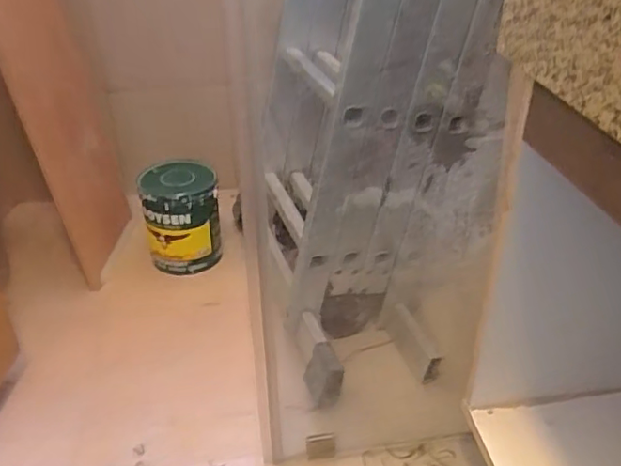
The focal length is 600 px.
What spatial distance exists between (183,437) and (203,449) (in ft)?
0.197

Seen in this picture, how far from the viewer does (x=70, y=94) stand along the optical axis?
1.259 meters

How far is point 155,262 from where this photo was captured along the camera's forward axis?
4.539 ft

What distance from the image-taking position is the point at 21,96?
1.086 meters

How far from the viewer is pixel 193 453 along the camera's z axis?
37.07 inches

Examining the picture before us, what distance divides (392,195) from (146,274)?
0.695 meters

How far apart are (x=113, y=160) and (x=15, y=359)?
539 millimetres

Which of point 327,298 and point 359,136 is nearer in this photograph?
point 359,136

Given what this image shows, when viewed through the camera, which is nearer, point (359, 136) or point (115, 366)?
point (359, 136)

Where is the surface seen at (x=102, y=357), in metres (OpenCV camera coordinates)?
(-0.440, 0.264, 1.271)

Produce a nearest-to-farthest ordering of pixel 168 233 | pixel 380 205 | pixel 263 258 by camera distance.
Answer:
pixel 380 205, pixel 263 258, pixel 168 233

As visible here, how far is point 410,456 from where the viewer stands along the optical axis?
0.921 metres

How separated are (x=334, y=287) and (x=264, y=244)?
0.546 feet

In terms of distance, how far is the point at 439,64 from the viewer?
1.030 m

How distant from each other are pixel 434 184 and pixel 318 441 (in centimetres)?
45.4

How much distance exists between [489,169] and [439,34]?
0.409 m

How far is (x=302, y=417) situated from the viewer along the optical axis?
0.981 meters

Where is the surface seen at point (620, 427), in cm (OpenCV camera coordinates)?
(41.6, 26.0, 79.5)

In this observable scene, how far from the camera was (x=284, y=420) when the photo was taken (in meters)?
0.987

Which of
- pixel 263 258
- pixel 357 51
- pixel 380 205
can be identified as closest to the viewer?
pixel 357 51

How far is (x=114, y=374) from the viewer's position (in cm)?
120.7

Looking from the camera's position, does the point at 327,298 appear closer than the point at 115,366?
Yes

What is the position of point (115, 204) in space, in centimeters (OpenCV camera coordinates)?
(-45.4, -6.7, 139.3)
